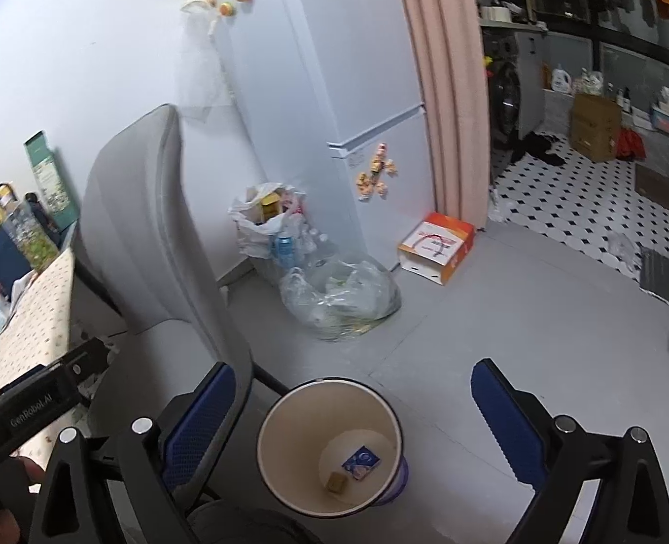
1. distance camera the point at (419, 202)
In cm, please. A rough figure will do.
approximately 116cm
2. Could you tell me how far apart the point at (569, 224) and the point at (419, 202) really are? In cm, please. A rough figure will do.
approximately 79cm
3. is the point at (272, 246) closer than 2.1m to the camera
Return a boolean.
true
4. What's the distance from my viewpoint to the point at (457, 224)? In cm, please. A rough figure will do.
approximately 116cm
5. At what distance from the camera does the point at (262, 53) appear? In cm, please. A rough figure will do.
approximately 72cm
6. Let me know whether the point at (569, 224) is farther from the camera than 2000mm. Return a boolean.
false
